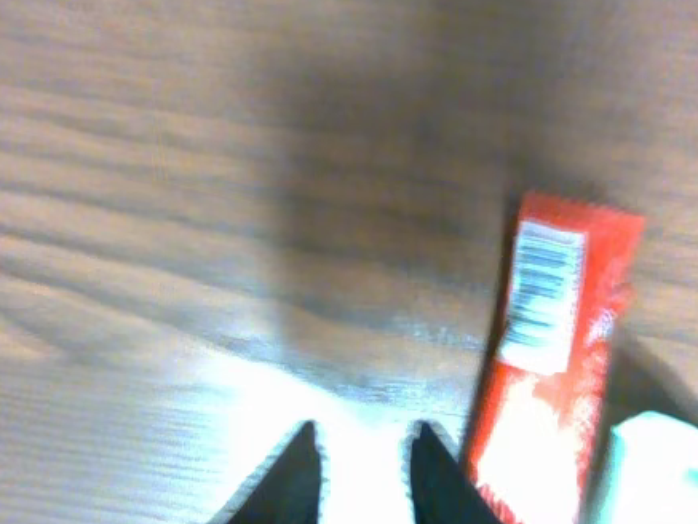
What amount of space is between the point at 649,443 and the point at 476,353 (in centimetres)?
4.4

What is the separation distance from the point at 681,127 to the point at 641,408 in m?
0.073

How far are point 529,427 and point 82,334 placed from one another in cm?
12.0

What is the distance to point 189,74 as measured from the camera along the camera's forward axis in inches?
5.30

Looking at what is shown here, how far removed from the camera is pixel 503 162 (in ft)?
0.428

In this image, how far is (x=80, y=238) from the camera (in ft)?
0.461

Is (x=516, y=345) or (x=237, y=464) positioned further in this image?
(x=237, y=464)

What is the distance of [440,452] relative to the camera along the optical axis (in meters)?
0.077

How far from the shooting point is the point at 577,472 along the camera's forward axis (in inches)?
4.98

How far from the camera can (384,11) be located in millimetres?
130

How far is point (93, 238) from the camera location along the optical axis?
0.140 meters

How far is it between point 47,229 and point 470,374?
0.394ft

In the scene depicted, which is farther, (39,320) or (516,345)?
(39,320)

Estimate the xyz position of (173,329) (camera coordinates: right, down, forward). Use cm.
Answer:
(-4.7, 1.8, 14.1)

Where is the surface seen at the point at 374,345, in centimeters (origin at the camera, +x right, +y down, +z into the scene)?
(0.7, 2.2, 13.7)

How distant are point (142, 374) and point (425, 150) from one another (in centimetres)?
9.7

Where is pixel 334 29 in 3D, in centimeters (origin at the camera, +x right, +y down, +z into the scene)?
(-0.4, -5.9, 13.1)

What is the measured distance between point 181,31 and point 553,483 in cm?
14.7

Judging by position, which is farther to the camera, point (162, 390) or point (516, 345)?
point (162, 390)

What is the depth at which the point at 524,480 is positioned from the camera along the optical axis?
126 millimetres

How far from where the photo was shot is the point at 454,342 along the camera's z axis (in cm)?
13.5
